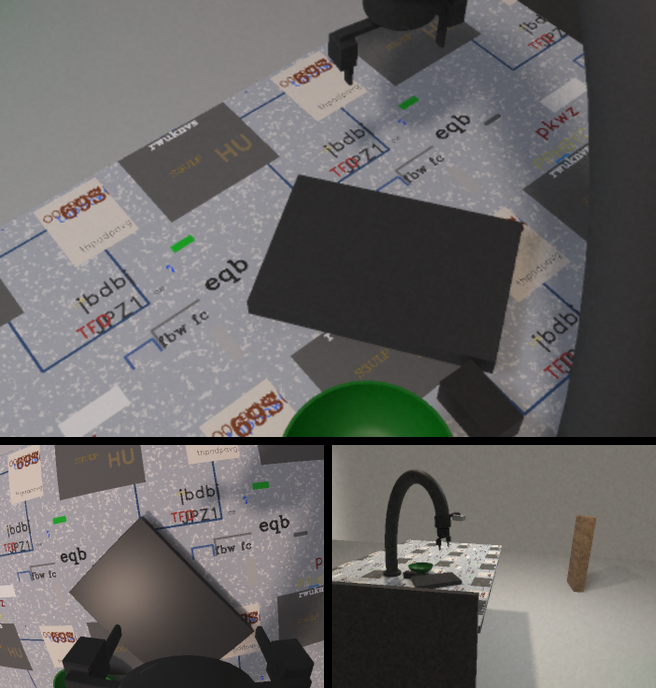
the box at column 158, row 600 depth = 32.3 centimetres
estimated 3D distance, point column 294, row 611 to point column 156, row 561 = 22.0 centimetres
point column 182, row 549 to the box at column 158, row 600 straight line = 7.6 centimetres
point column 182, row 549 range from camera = 32.6 centimetres
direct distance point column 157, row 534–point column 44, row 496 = 18.7 centimetres
